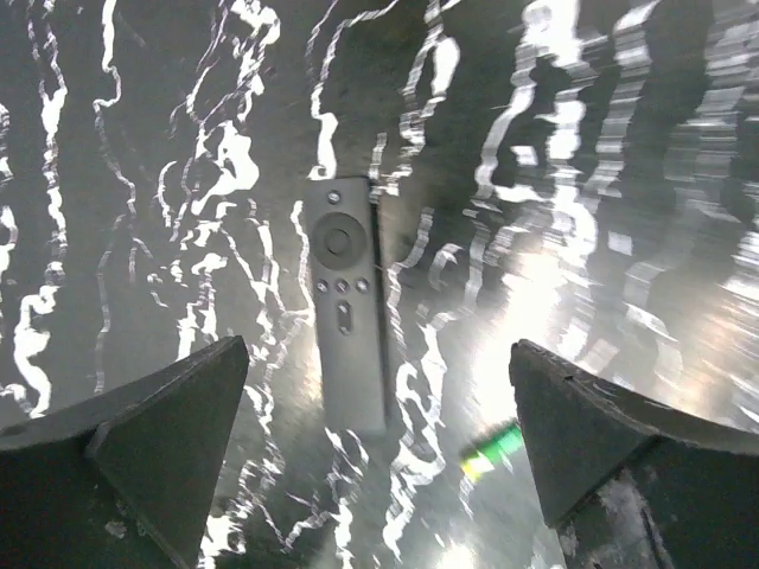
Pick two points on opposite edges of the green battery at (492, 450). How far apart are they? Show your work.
Physical span ≈ 1.7 cm
Opposite edges: (481, 437), (499, 459)
Span in pixels = √((499 − 481)² + (459 − 437)²) = 28 px
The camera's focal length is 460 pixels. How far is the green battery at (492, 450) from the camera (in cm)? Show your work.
Depth = focal length × physical span ÷ span in pixels = 460 × 1.7 ÷ 28 = 27.9 cm
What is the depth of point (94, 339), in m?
0.316
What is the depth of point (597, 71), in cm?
23.5
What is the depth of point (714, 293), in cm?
24.5
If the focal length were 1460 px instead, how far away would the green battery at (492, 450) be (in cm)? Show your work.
Depth = focal length × physical span ÷ span in pixels = 1460 × 1.7 ÷ 28 = 88.6 cm
